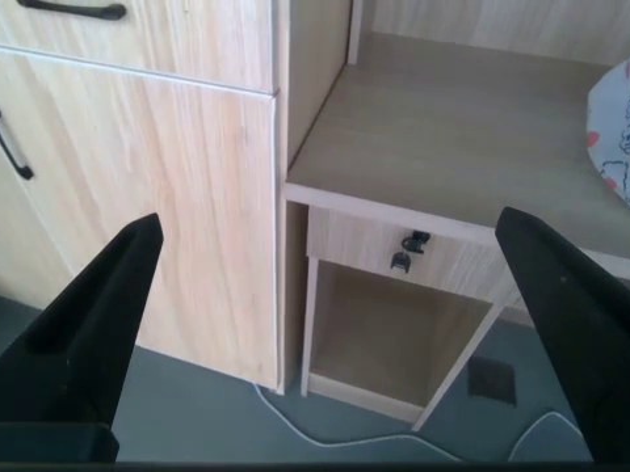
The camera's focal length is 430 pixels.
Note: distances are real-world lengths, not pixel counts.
<question>Tell me the distance between the point at 17,194 and the point at 596,161.</question>
<answer>approximately 82.4 centimeters</answer>
<question>Between the point at 116,359 and the point at 17,194, what's closest to the camera?</question>
<answer>the point at 116,359</answer>
<question>Estimate the camera's range to the point at 540,399.</question>
<answer>approximately 103.3 centimeters</answer>
